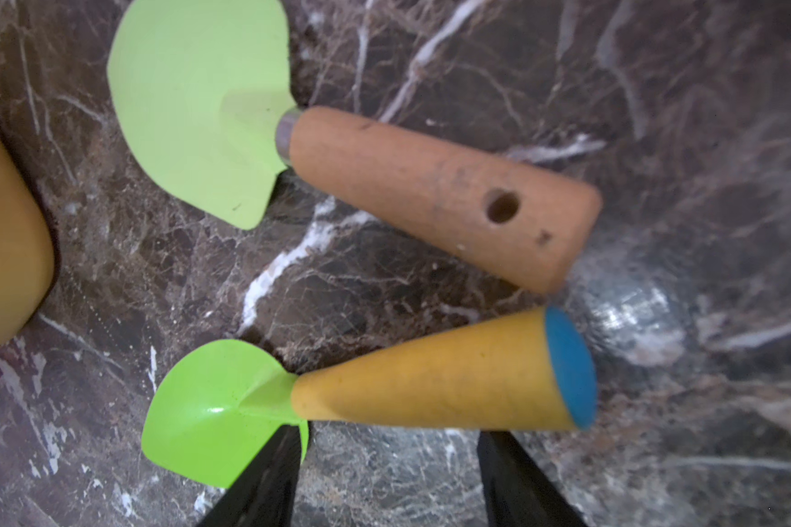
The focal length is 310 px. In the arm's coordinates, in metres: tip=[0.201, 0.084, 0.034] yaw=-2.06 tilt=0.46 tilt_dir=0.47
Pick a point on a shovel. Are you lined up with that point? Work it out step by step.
Shovel: pixel (198, 57)
Spot straight below the gripper: (410, 396)
Gap right in the image ≈ -0.079 m
Gap up in the image ≈ 0.116 m
Image right, in the arm's axes = (cos(yaw), sin(yaw)) = (cos(-2.06), sin(-2.06)) = (-0.470, -0.883)
Image up, in the arm's axes = (-sin(yaw), cos(yaw)) = (0.883, -0.470)
Move = gap right · image right + gap up · image up = -0.079 · (-0.470, -0.883) + 0.116 · (0.883, -0.470) = (0.140, 0.015) m
New position = tip + move = (0.201, 0.084) + (0.140, 0.015) = (0.341, 0.099) m
Distance to move = √(0.140² + 0.015²) = 0.141 m
Lined up (within 0.02 m)? 0.141 ≥ 0.02, so no
